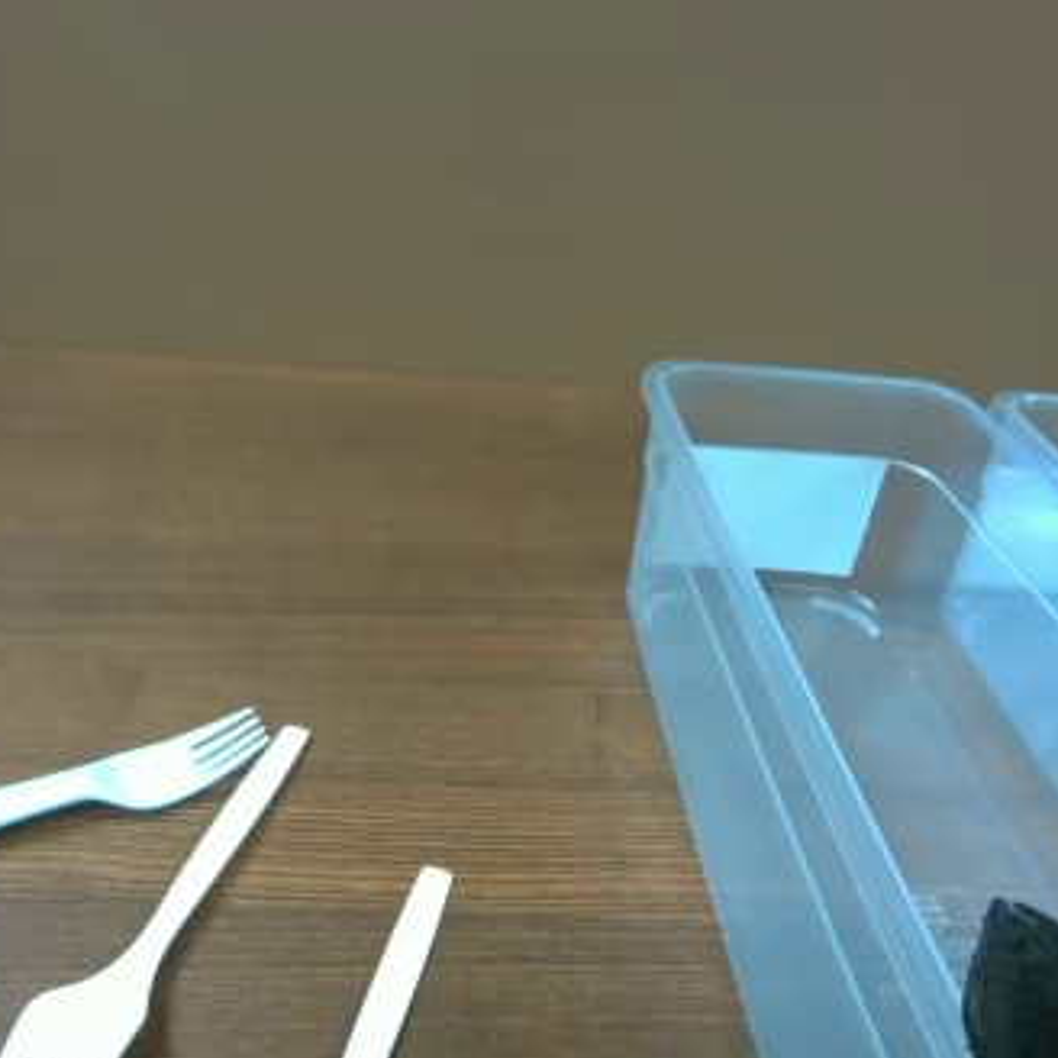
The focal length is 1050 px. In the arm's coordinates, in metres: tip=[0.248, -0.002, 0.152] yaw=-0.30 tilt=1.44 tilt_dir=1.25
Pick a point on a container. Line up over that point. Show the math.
Container: at (911, 611)
Where the gripper would land: below the image
Gap right in the image ≈ 0.206 m
Gap up in the image ≈ 0.305 m
Image right, in the arm's axes = (cos(yaw), sin(yaw)) = (cos(-0.30), sin(-0.30)) = (0.955, -0.296)
Image up, in the arm's axes = (-sin(yaw), cos(yaw)) = (0.296, 0.955)
Move = gap right × image right + gap up × image up = 0.206 × (0.955, -0.296) + 0.305 × (0.296, 0.955) = (0.287, 0.230) m
Target = tip + move = (0.248, -0.002) + (0.287, 0.230) = (0.535, 0.228) m
Length of the move = √(0.287² + 0.230²) = 0.368 m
Lined up before moving (within 0.02 m)? 0.368 ≥ 0.02, so no
